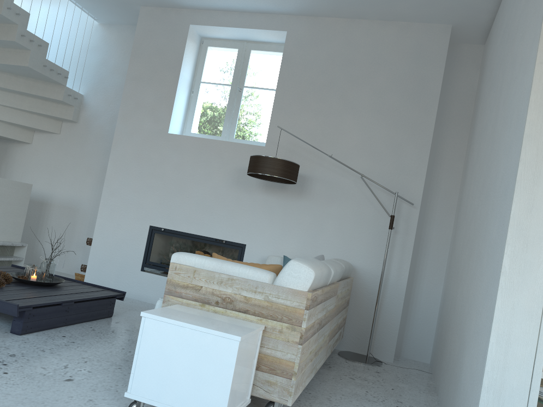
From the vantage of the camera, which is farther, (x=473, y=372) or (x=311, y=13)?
(x=311, y=13)

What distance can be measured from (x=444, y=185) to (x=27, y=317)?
3.85 m

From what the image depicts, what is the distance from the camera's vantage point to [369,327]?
4509 millimetres

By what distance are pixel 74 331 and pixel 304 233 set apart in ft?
7.42

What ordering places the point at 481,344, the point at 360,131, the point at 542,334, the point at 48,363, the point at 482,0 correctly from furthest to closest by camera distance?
1. the point at 360,131
2. the point at 482,0
3. the point at 48,363
4. the point at 481,344
5. the point at 542,334

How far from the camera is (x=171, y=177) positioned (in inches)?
205

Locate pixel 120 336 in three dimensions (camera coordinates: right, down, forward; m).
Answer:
(-1.13, 0.99, 3.59)

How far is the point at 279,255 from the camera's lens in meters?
4.81

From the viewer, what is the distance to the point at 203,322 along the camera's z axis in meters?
2.25

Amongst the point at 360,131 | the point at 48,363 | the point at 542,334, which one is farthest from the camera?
the point at 360,131

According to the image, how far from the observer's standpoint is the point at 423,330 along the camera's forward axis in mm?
4751

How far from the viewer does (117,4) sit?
18.4 feet

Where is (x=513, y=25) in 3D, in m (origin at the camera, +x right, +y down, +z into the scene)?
(1.54, -1.13, 3.10)

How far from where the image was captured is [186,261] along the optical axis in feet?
8.76

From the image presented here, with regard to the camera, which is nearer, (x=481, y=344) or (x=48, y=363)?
(x=481, y=344)

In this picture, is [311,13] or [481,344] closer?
[481,344]

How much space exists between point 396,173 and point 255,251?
158 cm

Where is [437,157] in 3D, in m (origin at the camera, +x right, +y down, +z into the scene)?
(1.68, -0.47, 4.90)

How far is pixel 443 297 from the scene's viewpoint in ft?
14.7

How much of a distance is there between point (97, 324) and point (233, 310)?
179 cm

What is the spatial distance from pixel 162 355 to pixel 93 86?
4946 millimetres

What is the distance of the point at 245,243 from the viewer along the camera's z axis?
4917 millimetres

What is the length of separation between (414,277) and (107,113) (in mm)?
4184
